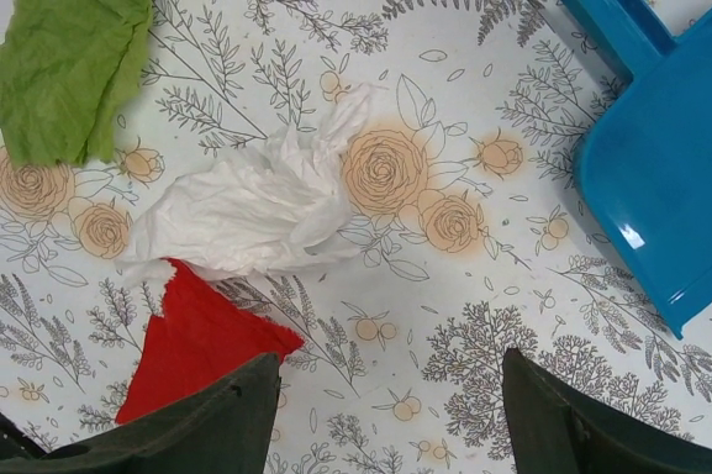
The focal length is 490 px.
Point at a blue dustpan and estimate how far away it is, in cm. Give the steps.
Position in the image: (681, 163)
Opposite edges: (676, 38), (676, 335)
Size in pixels = 335 - 38 = 297 px
Real size ≈ 13.3 cm
Distance from the camera = focal length * real size / size in pixels = 490 * 13.3 / 297 = 21.9 cm
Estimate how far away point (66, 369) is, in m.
0.252
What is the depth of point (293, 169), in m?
0.206
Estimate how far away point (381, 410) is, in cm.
25.4
